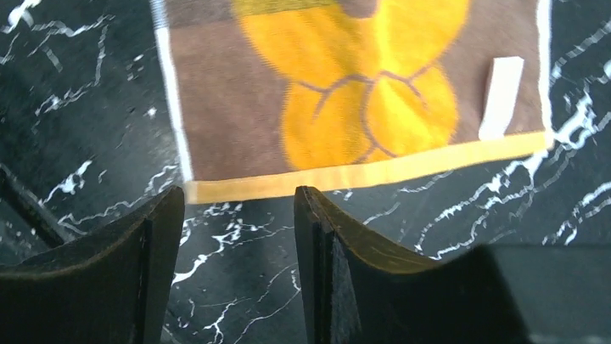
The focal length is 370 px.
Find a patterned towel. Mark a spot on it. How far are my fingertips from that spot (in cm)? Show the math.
Where the fingertips would meet: at (237, 193), depth: about 14.9 cm
Patterned towel: at (339, 89), depth: about 23.5 cm
Ahead = object depth - fingertip depth = 23.5 - 14.9 = 8.6 cm
Right of the fingertips: about 6.0 cm
Down from the fingertips: about -5.6 cm
Total distance = sqrt(ahead^2 + right^2 + down^2) = sqrt(8.6^2 + 6.0^2 + (-5.6)^2) = 11.9 cm
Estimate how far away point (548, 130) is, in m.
0.250
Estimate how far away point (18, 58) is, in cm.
22.6
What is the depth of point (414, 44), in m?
0.233
